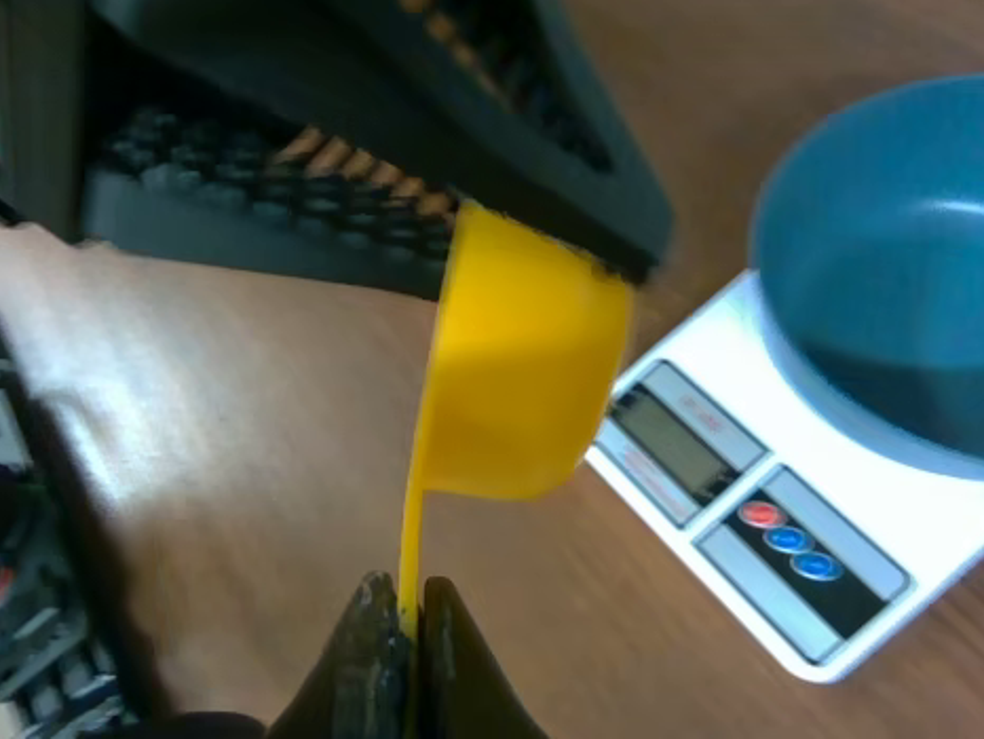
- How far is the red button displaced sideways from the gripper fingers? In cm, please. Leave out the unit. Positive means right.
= +15.3
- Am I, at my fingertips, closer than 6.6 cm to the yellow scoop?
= Yes.
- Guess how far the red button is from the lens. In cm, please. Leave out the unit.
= 30.8
